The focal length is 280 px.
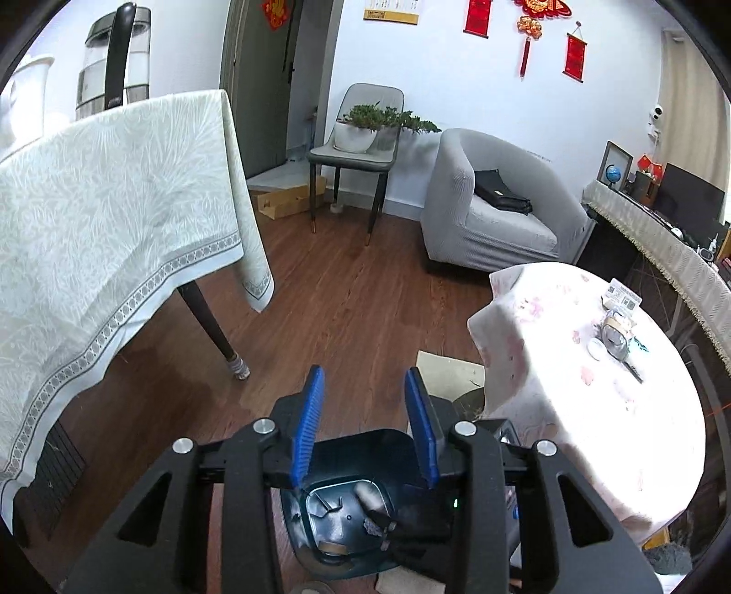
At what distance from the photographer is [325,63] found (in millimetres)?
1231

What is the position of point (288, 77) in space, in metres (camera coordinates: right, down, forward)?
(-0.706, -2.124, 1.948)

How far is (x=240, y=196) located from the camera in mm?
412

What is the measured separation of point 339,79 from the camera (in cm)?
129.1

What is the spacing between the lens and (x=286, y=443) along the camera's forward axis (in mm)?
80

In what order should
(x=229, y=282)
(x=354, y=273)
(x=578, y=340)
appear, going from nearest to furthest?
(x=578, y=340), (x=229, y=282), (x=354, y=273)

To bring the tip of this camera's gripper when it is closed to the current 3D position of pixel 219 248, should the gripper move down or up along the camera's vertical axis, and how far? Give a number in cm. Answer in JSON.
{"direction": "up", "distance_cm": 12.1}

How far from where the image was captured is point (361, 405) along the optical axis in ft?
2.452

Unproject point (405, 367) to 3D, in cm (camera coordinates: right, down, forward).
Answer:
(13.4, 20.6, 86.9)

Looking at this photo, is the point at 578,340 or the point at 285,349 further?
the point at 285,349

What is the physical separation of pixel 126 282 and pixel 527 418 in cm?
47.7

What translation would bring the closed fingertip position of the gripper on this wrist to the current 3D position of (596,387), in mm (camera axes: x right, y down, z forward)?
(259, 59, 89)

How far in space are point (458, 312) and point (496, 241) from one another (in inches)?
13.46

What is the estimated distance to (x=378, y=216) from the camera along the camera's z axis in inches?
67.66

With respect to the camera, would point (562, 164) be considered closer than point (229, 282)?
No

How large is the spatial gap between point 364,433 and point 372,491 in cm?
28.3

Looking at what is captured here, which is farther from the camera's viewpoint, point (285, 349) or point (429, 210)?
point (429, 210)

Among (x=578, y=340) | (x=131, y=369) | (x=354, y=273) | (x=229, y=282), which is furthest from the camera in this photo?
(x=354, y=273)

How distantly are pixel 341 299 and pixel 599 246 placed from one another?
1540 millimetres

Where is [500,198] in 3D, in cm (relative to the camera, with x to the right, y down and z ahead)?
(63.7, -48.1, 112.5)

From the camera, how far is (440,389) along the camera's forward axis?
81.3 centimetres

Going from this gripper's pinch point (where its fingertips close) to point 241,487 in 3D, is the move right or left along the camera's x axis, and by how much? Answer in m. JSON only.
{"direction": "left", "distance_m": 0.033}

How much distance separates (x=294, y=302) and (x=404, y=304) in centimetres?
42.0

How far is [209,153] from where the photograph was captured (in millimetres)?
318

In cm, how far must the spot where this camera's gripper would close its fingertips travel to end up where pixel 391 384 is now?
72.0

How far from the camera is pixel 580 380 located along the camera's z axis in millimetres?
226

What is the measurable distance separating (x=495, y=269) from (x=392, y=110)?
0.972 m
